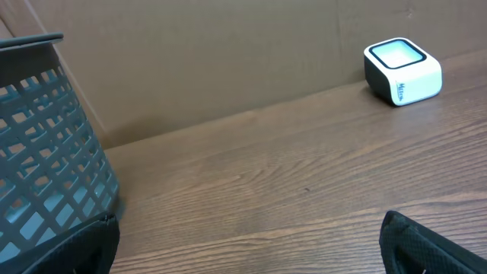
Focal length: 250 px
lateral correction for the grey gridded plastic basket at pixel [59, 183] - Left
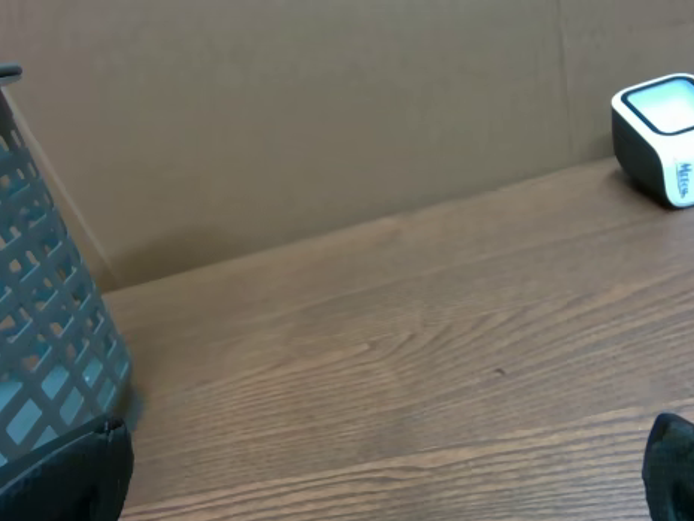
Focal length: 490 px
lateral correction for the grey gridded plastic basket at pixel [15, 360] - Left
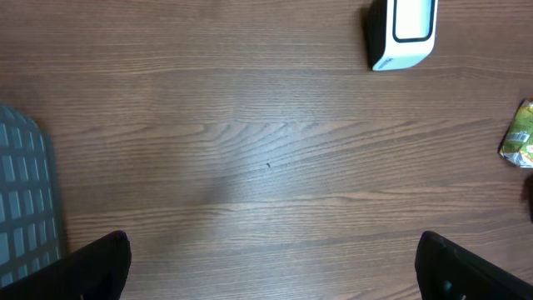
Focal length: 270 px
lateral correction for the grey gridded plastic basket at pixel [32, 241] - Left
